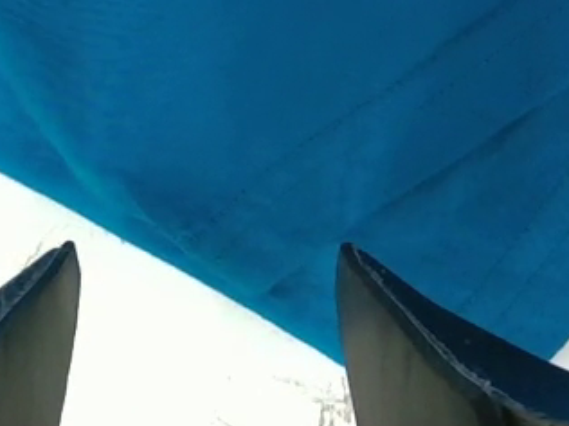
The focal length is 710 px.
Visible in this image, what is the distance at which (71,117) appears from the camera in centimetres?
15.0

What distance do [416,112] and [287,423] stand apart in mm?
97

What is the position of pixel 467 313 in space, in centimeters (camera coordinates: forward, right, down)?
(16.1, 4.0, 2.2)

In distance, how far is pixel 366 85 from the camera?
14.1cm

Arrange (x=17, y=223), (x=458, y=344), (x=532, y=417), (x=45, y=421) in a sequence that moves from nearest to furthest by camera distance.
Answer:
(x=532, y=417)
(x=458, y=344)
(x=45, y=421)
(x=17, y=223)

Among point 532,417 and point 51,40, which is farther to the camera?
point 51,40

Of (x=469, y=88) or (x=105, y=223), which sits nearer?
(x=469, y=88)

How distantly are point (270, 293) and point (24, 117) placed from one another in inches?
2.86

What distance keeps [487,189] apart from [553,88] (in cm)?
2.5

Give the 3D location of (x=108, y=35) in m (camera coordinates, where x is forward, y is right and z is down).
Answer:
(0.139, -0.036, -0.036)

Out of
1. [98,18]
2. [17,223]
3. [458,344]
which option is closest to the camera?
[458,344]

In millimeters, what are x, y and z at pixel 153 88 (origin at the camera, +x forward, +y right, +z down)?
(144, -27, -26)

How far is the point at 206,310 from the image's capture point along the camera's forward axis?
0.183 m

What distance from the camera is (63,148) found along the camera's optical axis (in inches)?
6.16

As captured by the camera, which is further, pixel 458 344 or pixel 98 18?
pixel 98 18

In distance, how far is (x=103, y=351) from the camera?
0.197m

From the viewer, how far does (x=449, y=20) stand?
5.21 inches

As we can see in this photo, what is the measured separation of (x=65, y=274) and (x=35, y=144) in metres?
0.048

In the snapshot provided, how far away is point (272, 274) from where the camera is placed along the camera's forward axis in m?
0.165

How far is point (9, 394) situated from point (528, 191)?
0.106 meters

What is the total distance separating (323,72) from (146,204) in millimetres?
51

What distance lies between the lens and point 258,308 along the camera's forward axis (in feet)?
0.568

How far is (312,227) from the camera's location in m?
0.158
